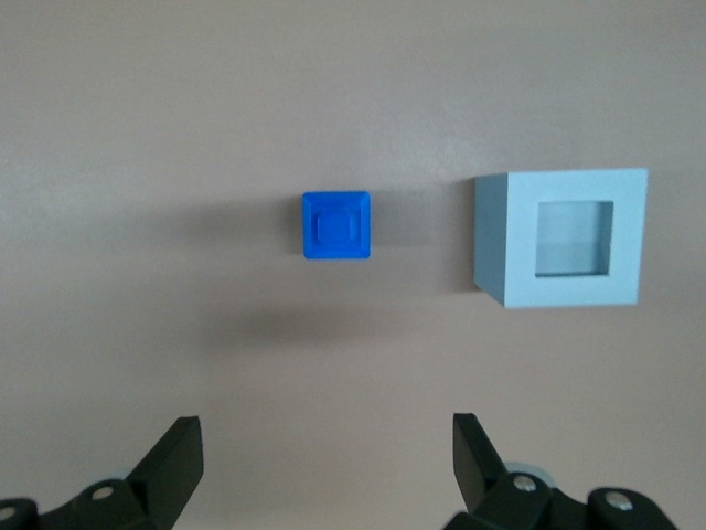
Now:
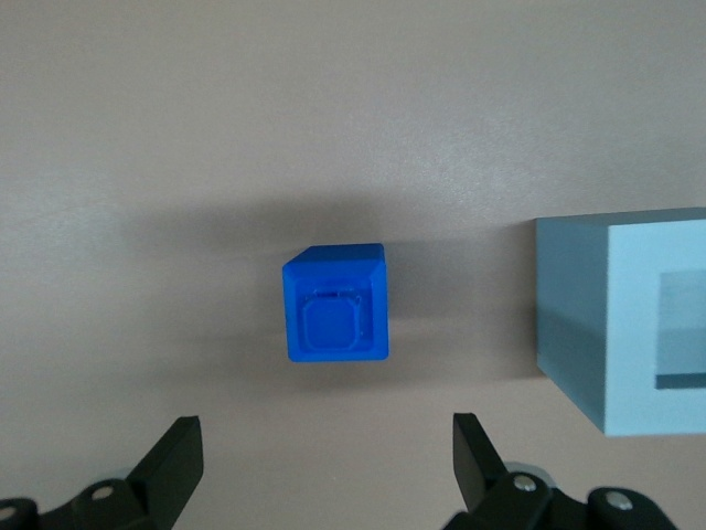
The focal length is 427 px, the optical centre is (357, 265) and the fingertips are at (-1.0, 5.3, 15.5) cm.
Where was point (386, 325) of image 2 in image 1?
[369, 235]
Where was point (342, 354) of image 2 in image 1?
[340, 252]
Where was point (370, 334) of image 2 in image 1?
[358, 239]
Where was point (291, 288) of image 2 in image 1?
[308, 207]
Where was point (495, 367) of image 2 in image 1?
[444, 283]
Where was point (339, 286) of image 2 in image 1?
[340, 207]
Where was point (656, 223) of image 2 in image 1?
[537, 171]
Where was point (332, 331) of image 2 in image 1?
[335, 233]
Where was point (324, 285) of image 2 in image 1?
[330, 206]
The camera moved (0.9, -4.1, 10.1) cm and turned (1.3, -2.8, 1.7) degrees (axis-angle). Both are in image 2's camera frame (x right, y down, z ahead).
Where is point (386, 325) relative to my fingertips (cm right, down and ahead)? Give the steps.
Match in image 1: (369, 235)
Lens distortion: small
Corrected for the turn = (369, 235) rotated by (-1.3, 2.8, -1.7) degrees = (389, 244)
Disparity in y = 244 - 325 = -81 px
Pixels from centre = 244 - 265 = -21 px
Depth = (focal length · move down - pixels from centre · move ahead) / disparity = (427 · (-4.1) - (-21) · 10.1) / (-81) = (-1750.7 - (-212.1)) / (-81) = -1538.6 / (-81) = 19.0 cm
Right of the camera = (x - centre x) · depth / focal length = (386 - 357) · 19.0 / 427 = 1.3 cm
Down from the camera = (y - centre y) · depth / focal length = (325 - 265) · 19.0 / 427 = 2.7 cm
Offset = (right, down, depth) - fingertips = (1.3, 2.7, 19.0) - (-1.0, 5.3, 15.5) = (2.3, -2.6, 3.5) cm
Would the fingertips close on that exact spot? no
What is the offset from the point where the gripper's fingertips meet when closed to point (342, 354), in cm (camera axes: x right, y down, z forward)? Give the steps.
Match in image 1: (340, 252)
Lens distortion: small
Corrected for the turn = (340, 252) rotated by (-1.3, 2.8, -1.7) degrees = (361, 262)
Disparity in y = 262 - 354 = -92 px
Pixels from centre = 262 - 265 = -3 px
Depth = (focal length · move down - pixels from centre · move ahead) / disparity = (427 · (-4.1) - (-3) · 10.1) / (-92) = (-1750.7 - (-30.3)) / (-92) = -1720.4 / (-92) = 18.7 cm
Right of the camera = (x - centre x) · depth / focal length = (342 - 357) · 18.7 / 427 = -0.7 cm
Down from the camera = (y - centre y) · depth / focal length = (354 - 265) · 18.7 / 427 = 3.9 cm
Offset = (right, down, depth) - fingertips = (-0.7, 3.9, 18.7) - (-1.0, 5.3, 15.5) = (0.3, -1.4, 3.2) cm
Would the fingertips close on that exact spot? no
